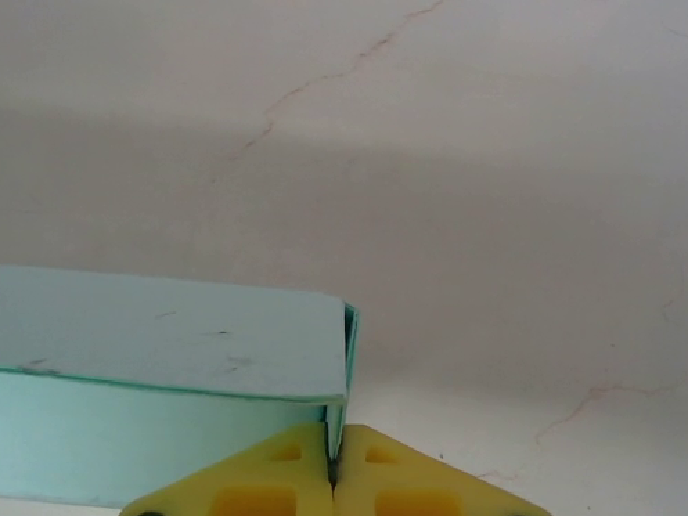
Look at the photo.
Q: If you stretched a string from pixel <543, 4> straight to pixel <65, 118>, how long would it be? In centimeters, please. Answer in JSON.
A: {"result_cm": 21.0}
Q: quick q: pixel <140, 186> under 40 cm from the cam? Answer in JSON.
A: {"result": true}
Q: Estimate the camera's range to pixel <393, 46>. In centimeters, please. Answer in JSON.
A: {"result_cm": 23.3}
